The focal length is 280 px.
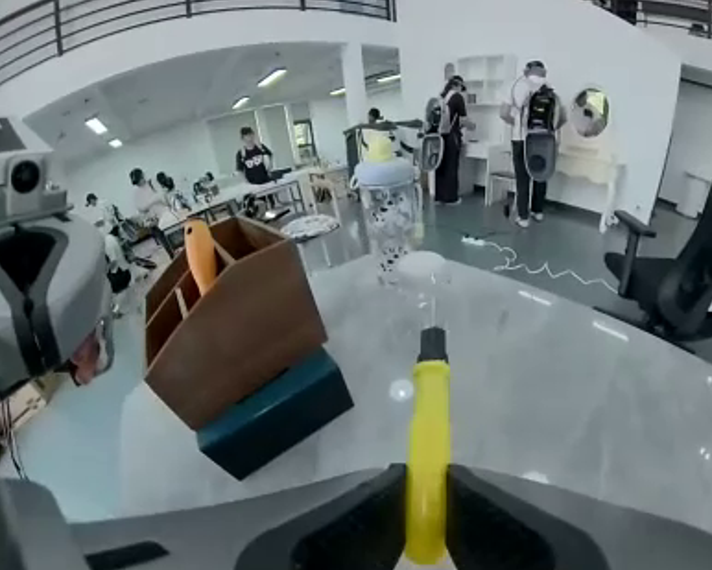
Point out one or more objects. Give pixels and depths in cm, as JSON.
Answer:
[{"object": "screwdriver", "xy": [428, 410], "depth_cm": 11.1}, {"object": "container", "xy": [227, 338], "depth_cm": 23.7}]

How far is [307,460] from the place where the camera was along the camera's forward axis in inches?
10.18

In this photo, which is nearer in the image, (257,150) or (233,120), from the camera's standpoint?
(257,150)

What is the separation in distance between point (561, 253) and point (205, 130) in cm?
553.5

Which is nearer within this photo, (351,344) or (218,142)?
(351,344)

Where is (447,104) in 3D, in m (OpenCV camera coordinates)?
(0.983, -2.234, 3.046)

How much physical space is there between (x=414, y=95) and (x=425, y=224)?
2.527 meters

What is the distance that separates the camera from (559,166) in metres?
2.702

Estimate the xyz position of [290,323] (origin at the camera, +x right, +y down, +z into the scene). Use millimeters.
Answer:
(-63, 36, 271)

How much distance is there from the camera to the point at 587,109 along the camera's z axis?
88.85 inches

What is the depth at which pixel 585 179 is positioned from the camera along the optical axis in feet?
8.323

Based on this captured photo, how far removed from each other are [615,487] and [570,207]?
12.794 ft

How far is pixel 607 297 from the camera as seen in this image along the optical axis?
1.392 metres

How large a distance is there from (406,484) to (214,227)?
387 mm

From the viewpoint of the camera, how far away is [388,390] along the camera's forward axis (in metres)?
0.314

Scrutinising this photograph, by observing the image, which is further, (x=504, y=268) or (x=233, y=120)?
(x=233, y=120)

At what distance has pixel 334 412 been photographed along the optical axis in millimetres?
291

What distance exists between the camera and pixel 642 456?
0.148m
